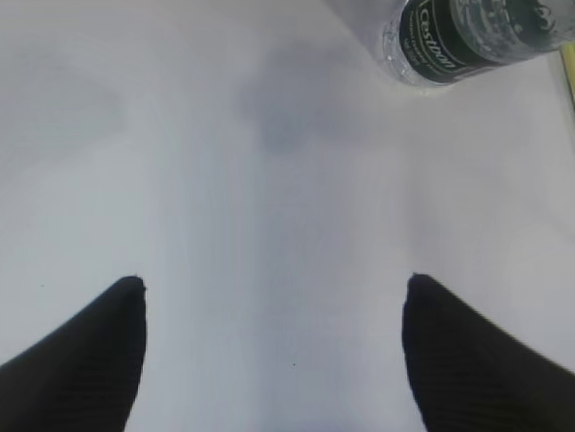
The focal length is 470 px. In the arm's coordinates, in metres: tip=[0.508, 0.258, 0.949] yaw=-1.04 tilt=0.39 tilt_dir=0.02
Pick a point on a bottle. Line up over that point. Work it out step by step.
Bottle: pixel (477, 20)
Going straight down, the gripper lands at: (215, 228)
Gap right in the picture ≈ 0.110 m
Gap up in the picture ≈ 0.103 m
Picture right, in the arm's axes = (cos(yaw), sin(yaw)) = (cos(-1.04), sin(-1.04)) = (0.506, -0.862)
Picture up, in the arm's axes = (-sin(yaw), cos(yaw)) = (0.862, 0.506)
Move = gap right × picture right + gap up × picture up = 0.110 × (0.506, -0.862) + 0.103 × (0.862, 0.506) = (0.144, -0.043) m
Goal = tip + move = (0.508, 0.258) + (0.144, -0.043) = (0.652, 0.215) m
Length of the move = √(0.144² + (-0.043)²) = 0.150 m
Lined up to begin with (within 0.02 m)? 0.150 ≥ 0.02, so no
